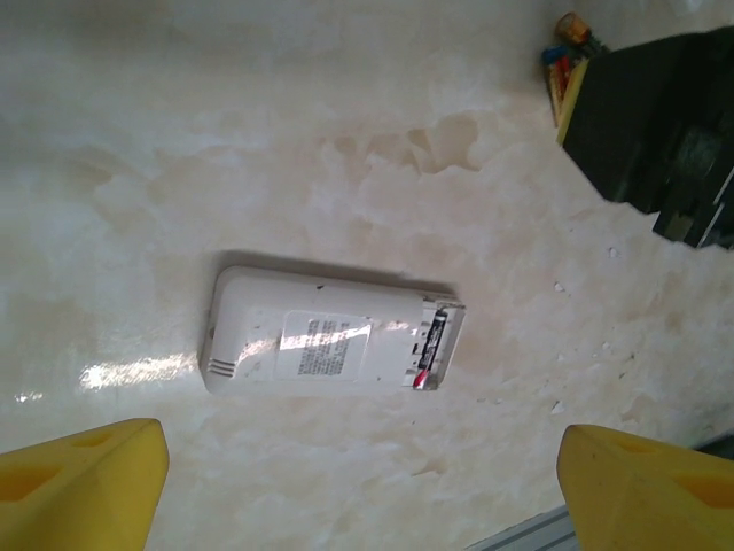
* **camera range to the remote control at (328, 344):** 196mm
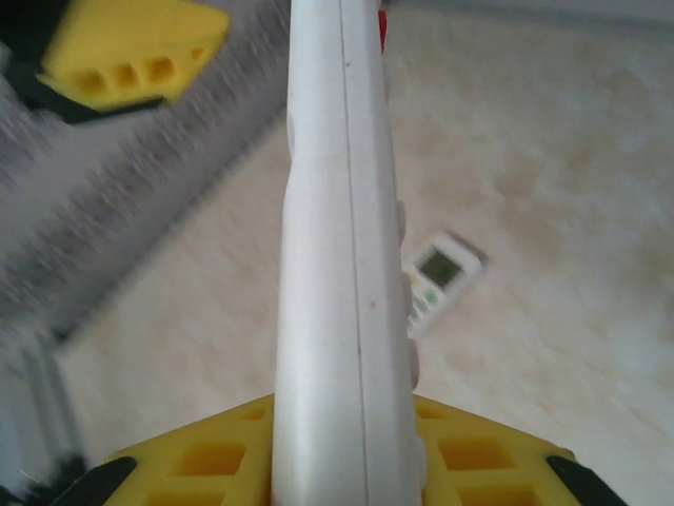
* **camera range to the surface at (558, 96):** 420mm
